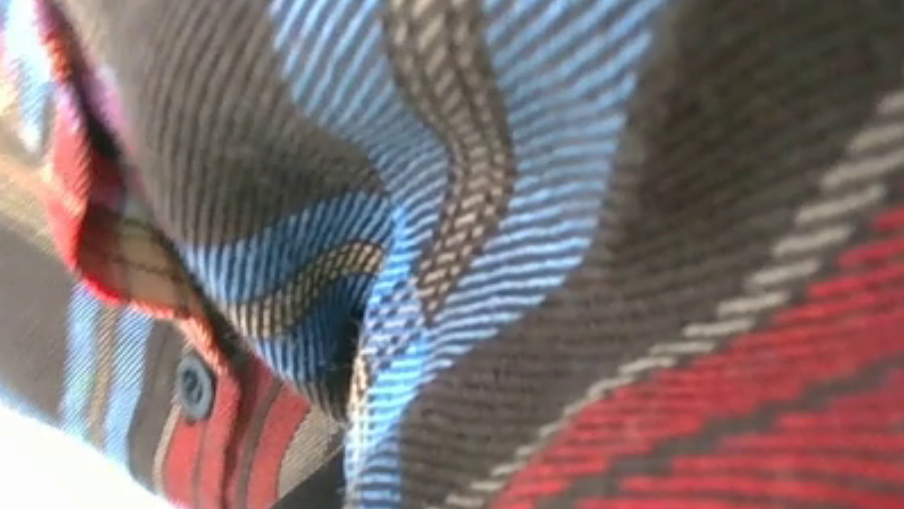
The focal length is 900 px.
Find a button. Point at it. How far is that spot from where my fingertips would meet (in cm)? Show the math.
Where the fingertips would meet: at (464, 398), depth ≈ 14.9 cm
Button: at (194, 387), depth ≈ 17.7 cm
Ahead = object depth − fingertip depth = 17.7 − 14.9 = 2.8 cm
Right of the fingertips ≈ -5.4 cm
Down from the fingertips ≈ 0.2 cm
Straight-line distance = √(ahead² + right² + down²) = √(2.8² + (-5.4)² + 0.2²) = 6.1 cm
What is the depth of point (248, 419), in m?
0.170
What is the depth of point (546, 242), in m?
0.065
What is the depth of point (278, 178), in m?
0.087
